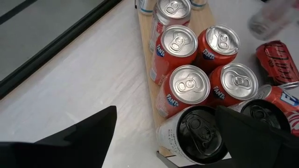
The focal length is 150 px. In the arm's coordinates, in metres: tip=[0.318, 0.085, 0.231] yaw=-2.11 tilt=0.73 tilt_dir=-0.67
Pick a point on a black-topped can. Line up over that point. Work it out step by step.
Black-topped can: pixel (198, 133)
Spot straight below the gripper: (143, 133)
Offset right in the image ≈ 0.040 m
Offset up in the image ≈ -0.012 m
Image right, in the arm's axes = (cos(yaw), sin(yaw)) = (cos(-2.11), sin(-2.11)) = (-0.513, -0.858)
Image up, in the arm's axes = (-sin(yaw), cos(yaw)) = (0.858, -0.513)
Move = offset right · image right + offset up · image up = 0.040 · (-0.513, -0.858) + (-0.012) · (0.858, -0.513) = (-0.031, -0.028) m
Goal = tip + move = (0.318, 0.085) + (-0.031, -0.028) = (0.287, 0.057) m
Length of the move = √((-0.031)² + (-0.028)²) = 0.042 m
Lined up already (within 0.02 m)? 0.042 ≥ 0.02, so no
